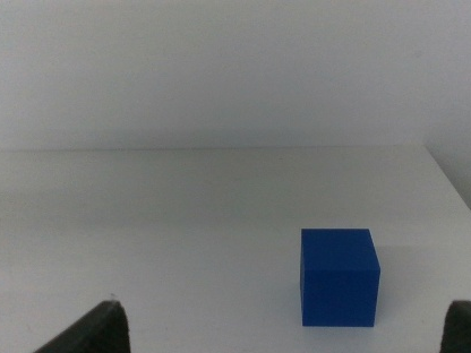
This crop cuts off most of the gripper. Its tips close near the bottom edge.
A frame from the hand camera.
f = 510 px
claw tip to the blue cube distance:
0.221 m
